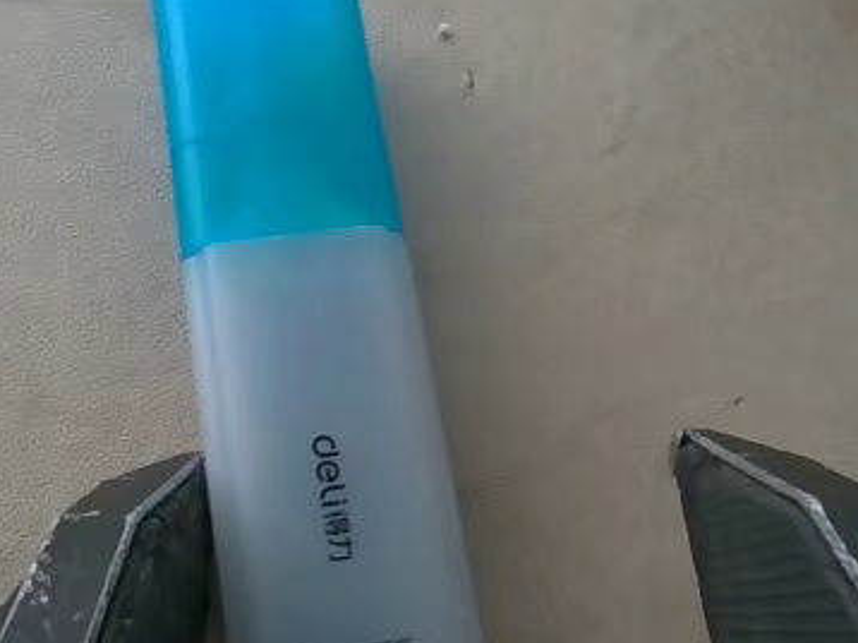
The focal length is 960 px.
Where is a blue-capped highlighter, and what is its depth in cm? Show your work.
Location: (315, 507)
Edges: (208, 485), (446, 457)
Span in pixels = √((446 − 208)² + (485 − 457)²) = 240 px
Actual span ≈ 2.4 cm
Distance = focal length × actual span ÷ span in pixels = 960 × 2.4 ÷ 240 = 9.6 cm
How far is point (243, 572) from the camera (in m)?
0.090
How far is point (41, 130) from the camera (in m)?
0.118
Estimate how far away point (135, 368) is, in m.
0.110
